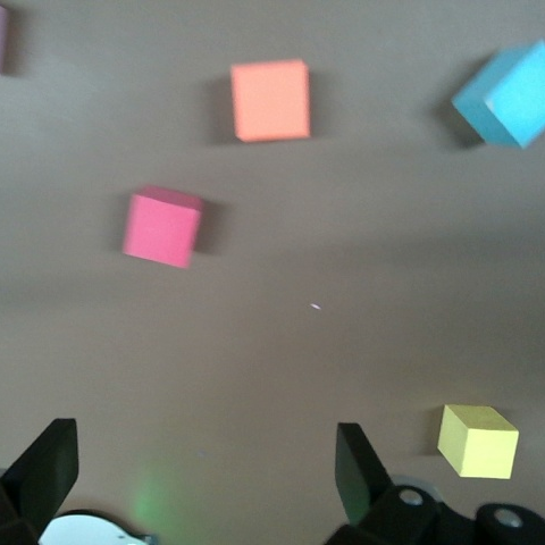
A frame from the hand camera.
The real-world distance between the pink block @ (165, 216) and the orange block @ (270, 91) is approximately one hundred forty-four millimetres.
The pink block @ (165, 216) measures sixty-four millimetres across.
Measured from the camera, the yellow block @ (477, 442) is five hundred six millimetres away.
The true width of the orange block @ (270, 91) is sixty-three millimetres.
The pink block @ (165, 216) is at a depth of four hundred ten millimetres.
